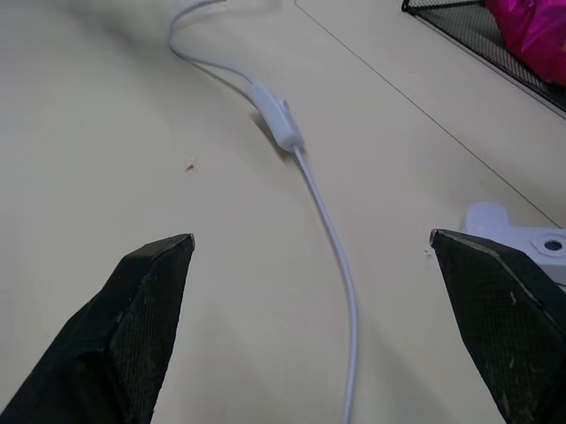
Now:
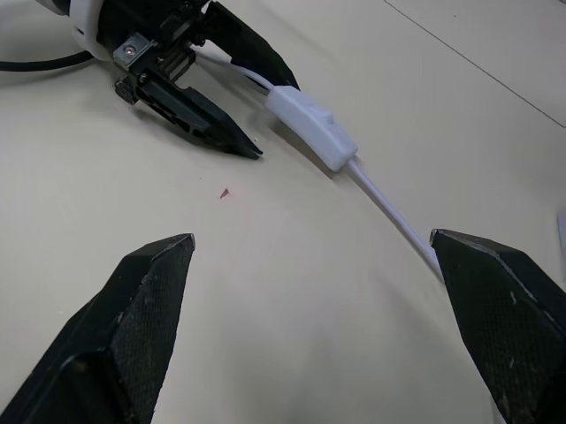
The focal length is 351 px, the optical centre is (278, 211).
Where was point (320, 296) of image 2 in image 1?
[248, 248]
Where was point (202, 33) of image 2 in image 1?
moved
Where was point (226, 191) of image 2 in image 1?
[192, 166]
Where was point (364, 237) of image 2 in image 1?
[297, 213]
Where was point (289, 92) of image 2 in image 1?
moved
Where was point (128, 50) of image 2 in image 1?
moved
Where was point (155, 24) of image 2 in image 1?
moved
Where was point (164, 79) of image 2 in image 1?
moved
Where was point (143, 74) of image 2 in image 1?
moved
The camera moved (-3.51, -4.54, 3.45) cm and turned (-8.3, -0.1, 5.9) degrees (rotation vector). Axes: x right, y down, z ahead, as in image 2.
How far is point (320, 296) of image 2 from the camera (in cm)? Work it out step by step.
Same point in image 1: (248, 248)
Lens distortion: small
Corrected for the turn = (248, 248) rotated by (8.3, 0.1, -5.9) degrees = (250, 200)
Shift in y = 200 − 296 = -96 px
Pixels from centre = 200 − 211 = -11 px
Depth = (focal length × move down − pixels from centre × move ahead) ÷ shift = (351 × (-4.54) − (-11) × 3.45) ÷ (-96) = (-1593.54 − (-37.95)) ÷ (-96) = -1555.59 ÷ (-96) = 16.2 cm
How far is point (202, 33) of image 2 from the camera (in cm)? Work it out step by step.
Same point in image 1: it moved, so can't triangulate
Estimated depth ≈ 20.8 cm
